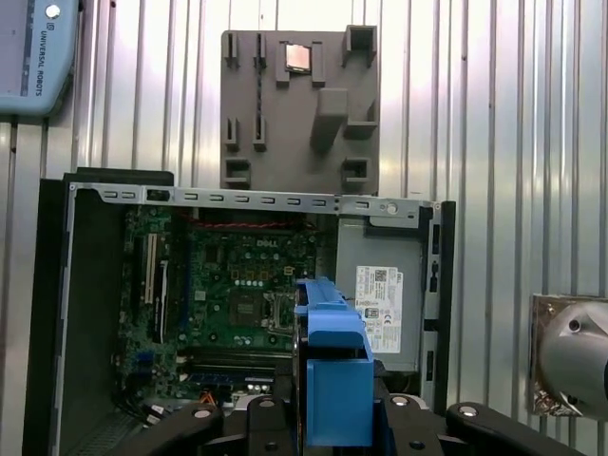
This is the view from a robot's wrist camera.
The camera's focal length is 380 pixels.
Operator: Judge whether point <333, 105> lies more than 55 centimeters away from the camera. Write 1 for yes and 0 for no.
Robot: 0
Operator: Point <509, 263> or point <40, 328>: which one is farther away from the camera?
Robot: point <509, 263>
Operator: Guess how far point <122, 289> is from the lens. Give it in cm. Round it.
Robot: ~47 centimeters
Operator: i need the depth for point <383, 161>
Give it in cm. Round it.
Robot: ~51 centimeters
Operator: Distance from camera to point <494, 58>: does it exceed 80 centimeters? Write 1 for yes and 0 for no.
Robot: 0
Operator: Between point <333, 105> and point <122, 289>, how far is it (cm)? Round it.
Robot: ~34 centimeters
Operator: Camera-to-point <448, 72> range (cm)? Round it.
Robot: ~52 centimeters
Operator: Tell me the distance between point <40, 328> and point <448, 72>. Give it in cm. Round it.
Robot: ~56 centimeters
